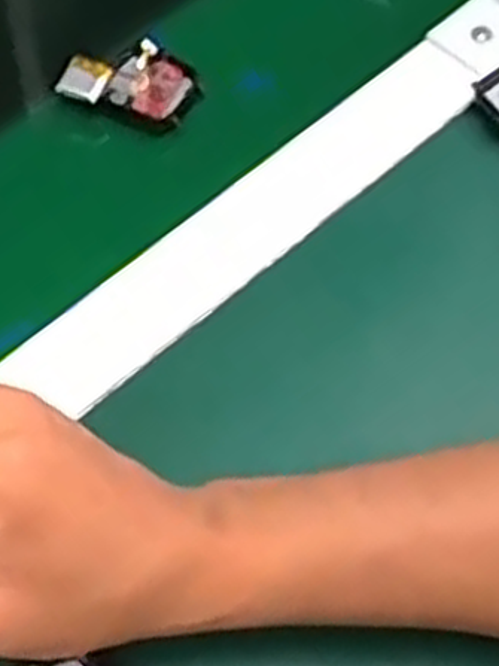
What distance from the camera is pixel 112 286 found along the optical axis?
52.6cm

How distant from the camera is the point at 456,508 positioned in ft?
1.174

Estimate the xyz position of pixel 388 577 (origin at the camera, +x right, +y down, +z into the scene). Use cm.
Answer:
(4.4, 7.7, 34.8)

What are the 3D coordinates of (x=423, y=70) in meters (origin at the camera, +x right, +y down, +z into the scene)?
(0.080, -0.119, 0.542)

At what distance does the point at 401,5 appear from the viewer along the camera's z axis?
1.919 ft

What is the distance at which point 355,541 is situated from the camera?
0.345 metres

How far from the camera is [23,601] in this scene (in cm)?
31.9

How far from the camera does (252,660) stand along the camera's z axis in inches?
15.34

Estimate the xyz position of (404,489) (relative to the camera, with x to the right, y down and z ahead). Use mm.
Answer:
(50, 51, 359)

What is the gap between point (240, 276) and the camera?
47.8 cm

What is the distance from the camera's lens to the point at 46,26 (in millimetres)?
908

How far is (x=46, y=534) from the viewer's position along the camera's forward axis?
30.9 centimetres
